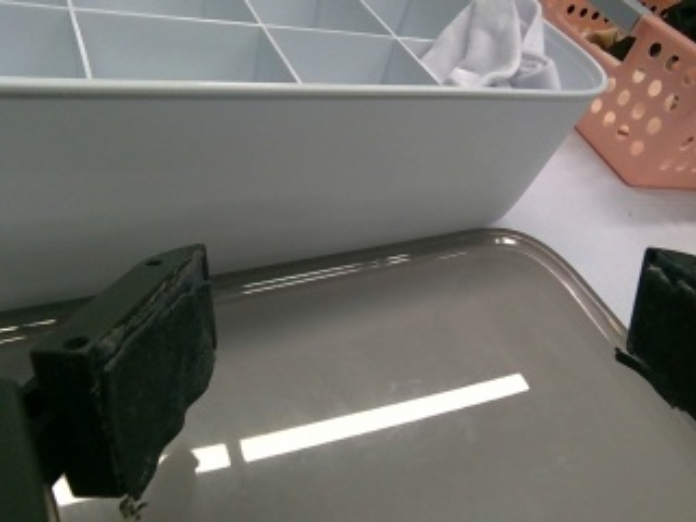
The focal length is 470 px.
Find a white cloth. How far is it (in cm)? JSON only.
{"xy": [483, 53], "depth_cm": 20.4}
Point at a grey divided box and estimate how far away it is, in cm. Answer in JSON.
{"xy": [138, 127], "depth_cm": 10.2}
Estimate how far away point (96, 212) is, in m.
0.116
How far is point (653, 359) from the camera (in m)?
0.088
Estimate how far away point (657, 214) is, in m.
0.292
